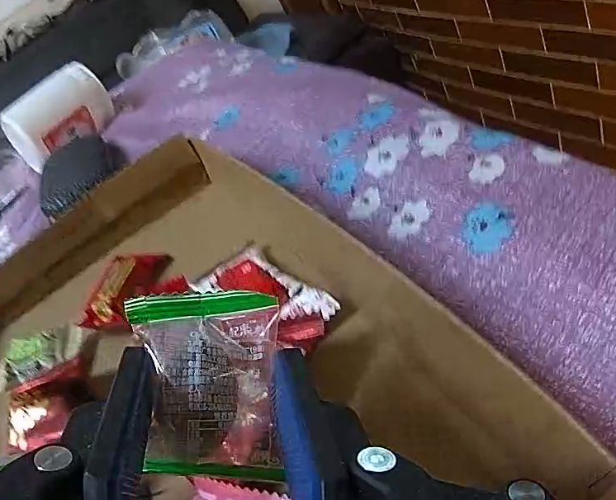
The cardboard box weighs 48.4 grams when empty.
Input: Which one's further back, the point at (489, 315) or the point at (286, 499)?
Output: I'd go with the point at (489, 315).
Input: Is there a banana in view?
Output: No, there isn't.
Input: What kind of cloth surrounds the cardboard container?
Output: It is a fuzzy purple cloth with white and blue flowers.
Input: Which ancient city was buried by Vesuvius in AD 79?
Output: Pompeii
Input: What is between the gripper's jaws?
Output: A clear packet with green edges.
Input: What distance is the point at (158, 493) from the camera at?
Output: Somewhere near 164 millimeters.
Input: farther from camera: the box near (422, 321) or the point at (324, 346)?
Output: My answer is the point at (324, 346).
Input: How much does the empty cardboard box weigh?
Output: The empty cardboard box weighs 48.4 grams.
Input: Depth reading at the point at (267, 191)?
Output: It's 233 millimeters away.
